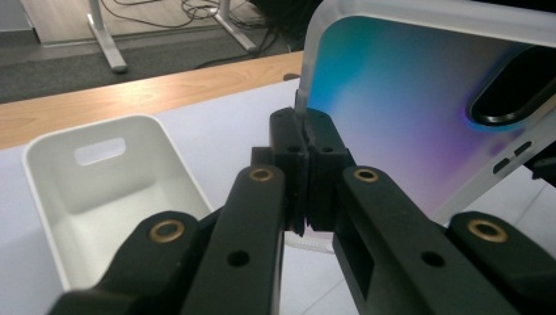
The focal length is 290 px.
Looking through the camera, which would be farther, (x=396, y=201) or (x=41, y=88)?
(x=41, y=88)

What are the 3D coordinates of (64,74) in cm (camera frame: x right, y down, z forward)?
(-94.2, -36.9, 124.7)

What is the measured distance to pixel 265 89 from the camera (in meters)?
0.47

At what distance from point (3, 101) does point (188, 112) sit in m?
1.15

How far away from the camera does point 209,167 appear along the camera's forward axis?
34.4 centimetres

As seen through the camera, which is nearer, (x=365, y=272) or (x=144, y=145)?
(x=365, y=272)

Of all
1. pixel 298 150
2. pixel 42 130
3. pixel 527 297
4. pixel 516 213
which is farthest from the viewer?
pixel 516 213

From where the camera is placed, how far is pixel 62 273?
154 millimetres

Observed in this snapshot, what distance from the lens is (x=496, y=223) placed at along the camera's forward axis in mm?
64

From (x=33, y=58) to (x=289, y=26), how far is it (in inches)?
54.41

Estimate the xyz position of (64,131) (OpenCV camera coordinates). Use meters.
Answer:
(-0.164, -0.020, 0.217)

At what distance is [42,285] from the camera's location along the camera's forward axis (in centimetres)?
22.9

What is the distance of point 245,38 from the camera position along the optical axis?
1.75 m

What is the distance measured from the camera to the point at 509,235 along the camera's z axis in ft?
0.20

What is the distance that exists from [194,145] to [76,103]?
0.18 metres

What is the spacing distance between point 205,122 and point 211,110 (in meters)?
0.03

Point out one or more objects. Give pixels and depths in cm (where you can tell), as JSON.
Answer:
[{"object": "white bin", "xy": [99, 217], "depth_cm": 27.3}, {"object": "translucent phone case", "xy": [408, 110]}]

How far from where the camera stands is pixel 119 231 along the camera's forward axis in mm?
269
